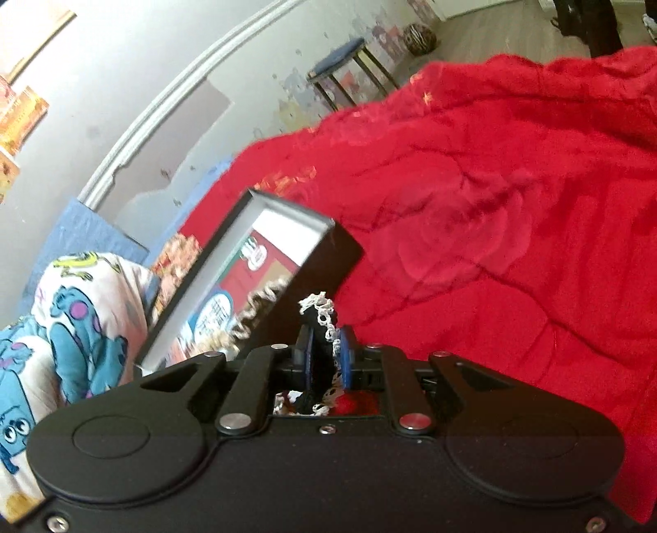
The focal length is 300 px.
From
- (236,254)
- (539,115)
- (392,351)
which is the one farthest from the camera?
(236,254)

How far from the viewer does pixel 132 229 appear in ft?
3.414

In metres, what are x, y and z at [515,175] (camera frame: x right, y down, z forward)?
(0.129, -0.056, 0.175)

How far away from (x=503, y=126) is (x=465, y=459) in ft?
0.820

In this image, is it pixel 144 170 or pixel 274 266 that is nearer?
pixel 274 266

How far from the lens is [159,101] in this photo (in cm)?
101.1

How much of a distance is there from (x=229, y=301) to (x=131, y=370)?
0.245 meters

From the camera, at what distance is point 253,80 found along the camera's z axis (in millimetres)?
1232

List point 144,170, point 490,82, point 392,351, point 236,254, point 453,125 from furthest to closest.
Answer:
1. point 144,170
2. point 236,254
3. point 453,125
4. point 490,82
5. point 392,351

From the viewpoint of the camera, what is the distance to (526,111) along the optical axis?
0.188 metres

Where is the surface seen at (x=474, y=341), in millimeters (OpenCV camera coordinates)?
(81, 46, 149)

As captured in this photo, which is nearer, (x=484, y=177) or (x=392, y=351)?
(x=392, y=351)

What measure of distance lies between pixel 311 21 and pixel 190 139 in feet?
3.222

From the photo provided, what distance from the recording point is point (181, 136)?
1.098 m

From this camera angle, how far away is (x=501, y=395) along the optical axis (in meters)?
0.061

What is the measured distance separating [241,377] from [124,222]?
1233 mm

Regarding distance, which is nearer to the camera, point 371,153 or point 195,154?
point 371,153

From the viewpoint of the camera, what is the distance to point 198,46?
3.428ft

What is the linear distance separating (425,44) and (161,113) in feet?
5.638

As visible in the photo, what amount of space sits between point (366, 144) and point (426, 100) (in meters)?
0.089

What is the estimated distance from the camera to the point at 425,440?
0.051m

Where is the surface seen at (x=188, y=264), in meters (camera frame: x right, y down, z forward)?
(-0.261, 0.013, 0.540)

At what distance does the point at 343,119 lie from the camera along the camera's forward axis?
46.7 centimetres
